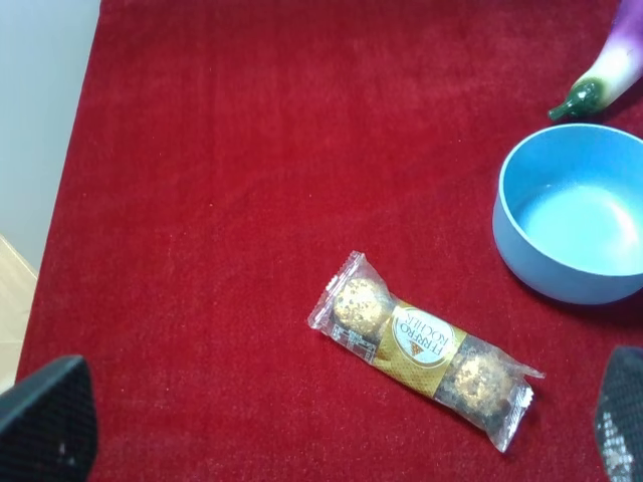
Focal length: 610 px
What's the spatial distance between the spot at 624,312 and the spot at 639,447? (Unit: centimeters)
32.1 cm

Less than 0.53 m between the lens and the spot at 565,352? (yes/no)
Yes

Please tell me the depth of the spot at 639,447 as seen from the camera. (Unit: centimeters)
9.8 cm

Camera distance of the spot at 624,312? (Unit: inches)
15.2 in

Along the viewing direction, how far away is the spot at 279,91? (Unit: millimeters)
509 mm

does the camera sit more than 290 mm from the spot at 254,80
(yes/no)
Yes

